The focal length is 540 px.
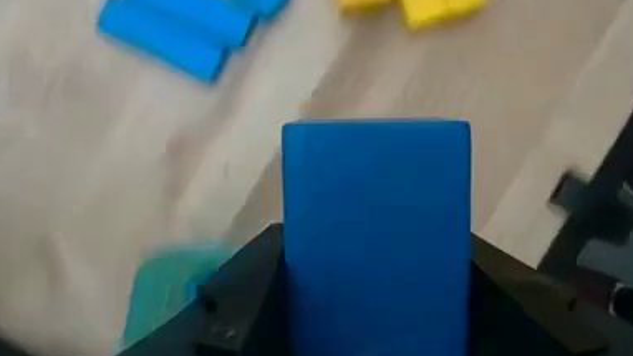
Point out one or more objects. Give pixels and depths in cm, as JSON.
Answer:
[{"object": "blue block", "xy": [380, 259], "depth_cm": 8.6}]

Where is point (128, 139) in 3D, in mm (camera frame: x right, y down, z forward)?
(-115, -23, 327)

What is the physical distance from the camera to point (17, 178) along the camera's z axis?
0.32 metres

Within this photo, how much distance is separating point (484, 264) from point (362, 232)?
2.0cm

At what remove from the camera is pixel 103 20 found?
12.13 inches

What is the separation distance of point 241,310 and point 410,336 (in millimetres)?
31

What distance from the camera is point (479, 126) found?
1.122ft

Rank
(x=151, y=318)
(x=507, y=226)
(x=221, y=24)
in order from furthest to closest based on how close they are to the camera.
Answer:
(x=507, y=226) > (x=221, y=24) > (x=151, y=318)

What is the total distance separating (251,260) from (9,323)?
31.0 centimetres

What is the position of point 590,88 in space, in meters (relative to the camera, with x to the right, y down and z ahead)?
(0.178, -0.058, 0.345)

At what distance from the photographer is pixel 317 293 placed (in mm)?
87

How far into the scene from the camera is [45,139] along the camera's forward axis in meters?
0.32

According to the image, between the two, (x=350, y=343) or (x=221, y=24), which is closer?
(x=350, y=343)

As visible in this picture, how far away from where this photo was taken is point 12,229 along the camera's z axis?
326 mm

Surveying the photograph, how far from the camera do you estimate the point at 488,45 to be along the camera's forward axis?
339 mm

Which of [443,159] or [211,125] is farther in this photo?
[211,125]

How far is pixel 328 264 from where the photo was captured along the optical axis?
0.09 meters

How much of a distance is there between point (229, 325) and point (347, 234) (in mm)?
27
